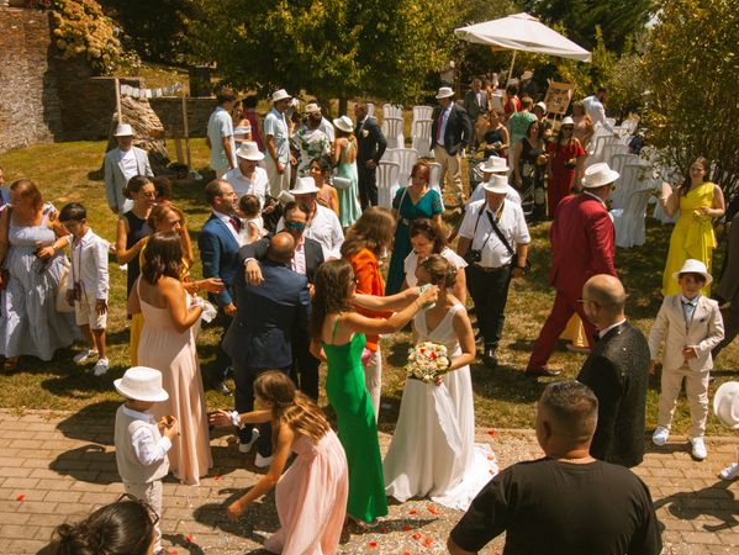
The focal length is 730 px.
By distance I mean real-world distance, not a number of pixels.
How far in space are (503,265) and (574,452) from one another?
15.5ft

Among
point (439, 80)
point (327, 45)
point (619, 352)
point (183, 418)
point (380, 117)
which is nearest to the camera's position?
point (619, 352)

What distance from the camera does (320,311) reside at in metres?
5.01

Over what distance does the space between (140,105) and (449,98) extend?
7004 millimetres

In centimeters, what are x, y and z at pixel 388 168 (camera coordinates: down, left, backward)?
(-188, -32, -1255)

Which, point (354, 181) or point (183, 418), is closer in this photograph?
point (183, 418)

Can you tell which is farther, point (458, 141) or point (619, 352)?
point (458, 141)

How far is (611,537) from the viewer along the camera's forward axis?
9.66 feet

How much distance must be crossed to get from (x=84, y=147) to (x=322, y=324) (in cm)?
1467

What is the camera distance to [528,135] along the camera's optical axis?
41.0 feet

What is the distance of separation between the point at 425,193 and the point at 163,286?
3.70 m

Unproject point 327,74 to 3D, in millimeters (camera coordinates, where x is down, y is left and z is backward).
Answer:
(-3942, 815, -14129)

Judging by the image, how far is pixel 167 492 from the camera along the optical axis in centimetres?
577

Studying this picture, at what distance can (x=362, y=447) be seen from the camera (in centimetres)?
518

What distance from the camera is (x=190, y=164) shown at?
15.7 metres

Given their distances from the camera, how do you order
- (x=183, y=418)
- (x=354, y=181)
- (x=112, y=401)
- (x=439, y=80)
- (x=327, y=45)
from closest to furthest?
(x=183, y=418) < (x=112, y=401) < (x=354, y=181) < (x=327, y=45) < (x=439, y=80)

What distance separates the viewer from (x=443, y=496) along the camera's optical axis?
18.8 feet

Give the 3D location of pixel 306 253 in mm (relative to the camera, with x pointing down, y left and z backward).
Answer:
(-223, 583, -6732)

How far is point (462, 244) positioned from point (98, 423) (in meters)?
4.05

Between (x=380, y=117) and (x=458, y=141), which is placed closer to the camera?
(x=458, y=141)

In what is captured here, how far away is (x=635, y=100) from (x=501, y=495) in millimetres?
23418

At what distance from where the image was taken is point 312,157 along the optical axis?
10879 mm

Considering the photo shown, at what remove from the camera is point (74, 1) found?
18437 mm
